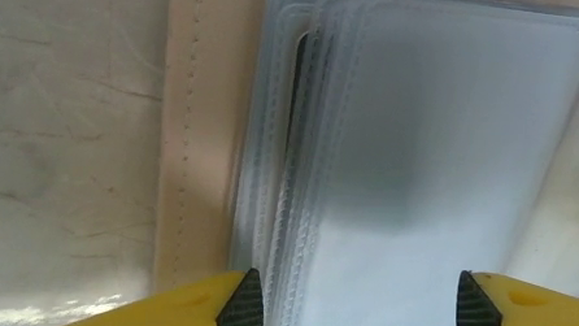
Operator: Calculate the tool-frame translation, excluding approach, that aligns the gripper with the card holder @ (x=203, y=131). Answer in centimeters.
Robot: left 2.7, then up 2.9
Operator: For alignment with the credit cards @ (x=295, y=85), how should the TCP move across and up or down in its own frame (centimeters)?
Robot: left 1.1, then up 3.7
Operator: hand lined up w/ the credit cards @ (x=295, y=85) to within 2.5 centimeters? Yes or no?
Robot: no
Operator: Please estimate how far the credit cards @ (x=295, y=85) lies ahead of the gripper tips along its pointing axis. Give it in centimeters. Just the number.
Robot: 1.2
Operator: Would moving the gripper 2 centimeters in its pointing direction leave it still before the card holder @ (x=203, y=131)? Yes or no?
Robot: no
